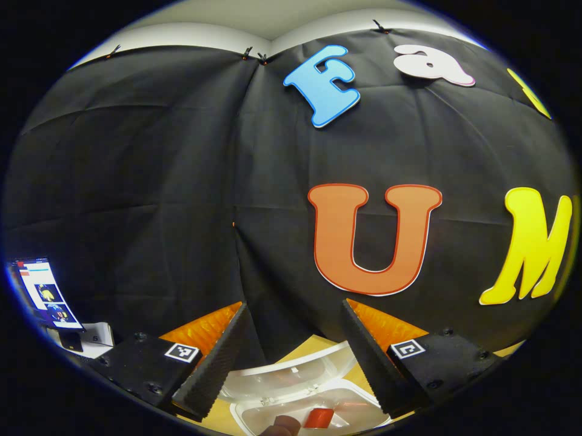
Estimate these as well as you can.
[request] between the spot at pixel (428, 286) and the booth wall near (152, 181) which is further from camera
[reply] The booth wall near (152, 181) is farther.
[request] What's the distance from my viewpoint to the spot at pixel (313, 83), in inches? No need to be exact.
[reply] Looks like 18 in.
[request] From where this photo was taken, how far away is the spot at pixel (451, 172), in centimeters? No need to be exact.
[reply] Estimated at 28 cm.
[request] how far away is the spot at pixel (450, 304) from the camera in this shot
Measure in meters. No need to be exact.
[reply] 0.26 m or so.
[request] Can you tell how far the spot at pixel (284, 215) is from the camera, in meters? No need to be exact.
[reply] About 0.52 m.
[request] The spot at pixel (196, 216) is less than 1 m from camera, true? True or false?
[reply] true
